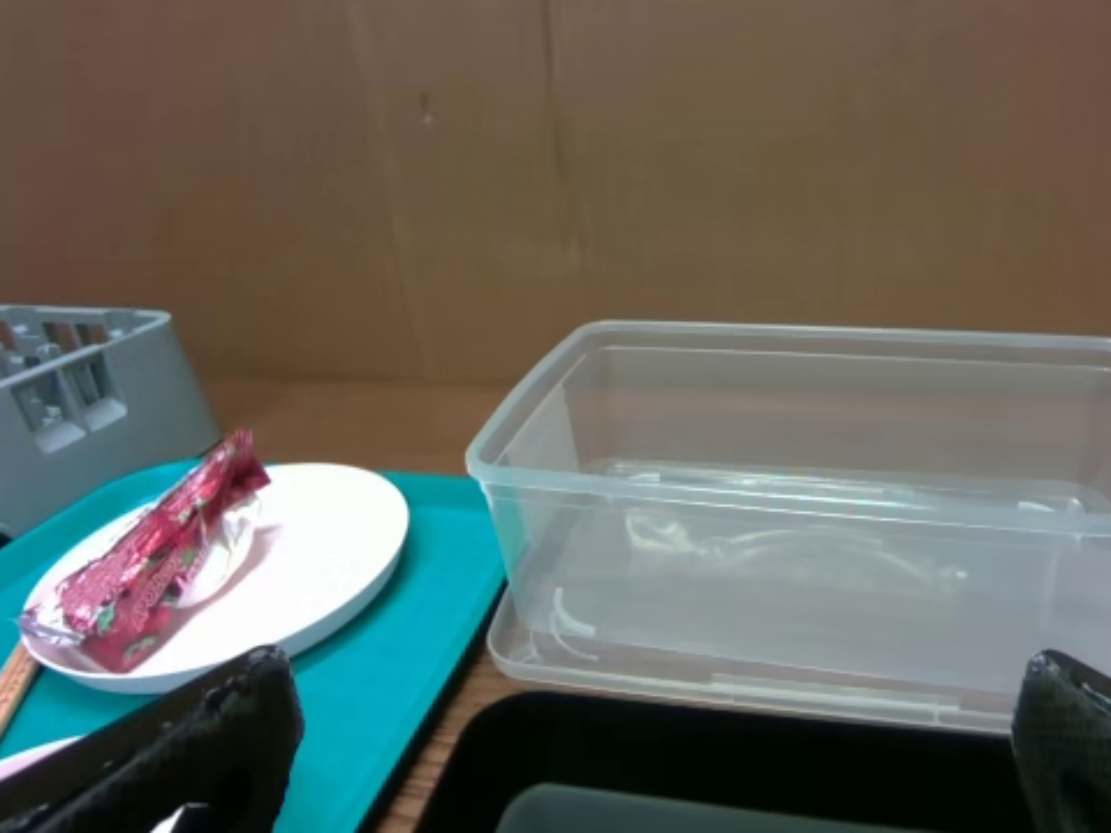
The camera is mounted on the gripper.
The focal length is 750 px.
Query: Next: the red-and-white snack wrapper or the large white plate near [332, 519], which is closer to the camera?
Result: The red-and-white snack wrapper
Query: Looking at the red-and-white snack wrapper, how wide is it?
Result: 4.9 centimetres
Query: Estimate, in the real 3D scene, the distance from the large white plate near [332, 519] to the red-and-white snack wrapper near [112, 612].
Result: 13.1 centimetres
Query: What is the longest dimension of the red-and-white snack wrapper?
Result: 12.8 centimetres
